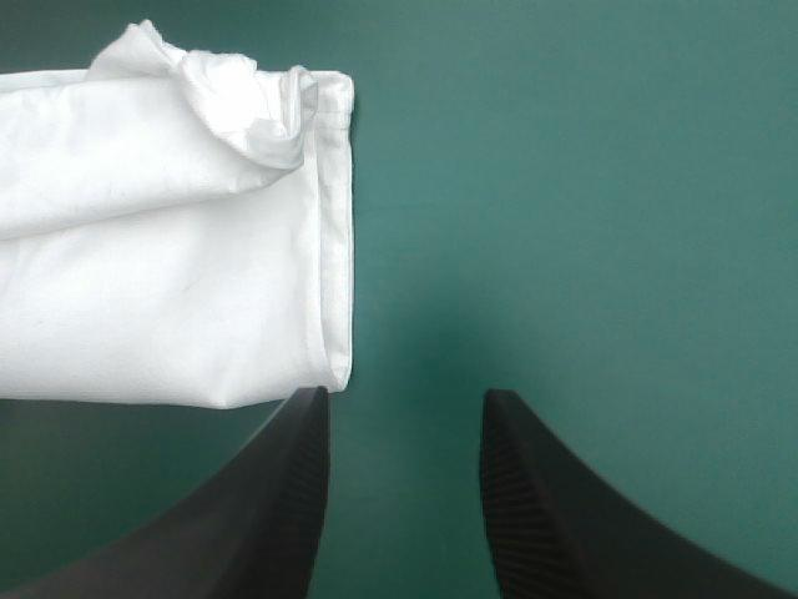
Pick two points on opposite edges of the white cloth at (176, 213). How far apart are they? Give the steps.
Physical span ≈ 13.7 cm
Endpoints: (176, 49), (176, 403)
Apparent span = 403 - 49 = 354 px
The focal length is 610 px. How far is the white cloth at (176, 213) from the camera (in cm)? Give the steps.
Distance from the camera = focal length × physical span / apparent span = 610 × 13.7 / 354 = 23.6 cm
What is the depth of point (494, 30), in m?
0.27
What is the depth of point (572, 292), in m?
0.26
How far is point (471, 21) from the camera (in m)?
0.27
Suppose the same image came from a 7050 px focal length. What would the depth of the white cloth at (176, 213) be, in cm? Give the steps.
Distance from the camera = focal length × physical span / apparent span = 7050 × 13.7 / 354 = 272.8 cm
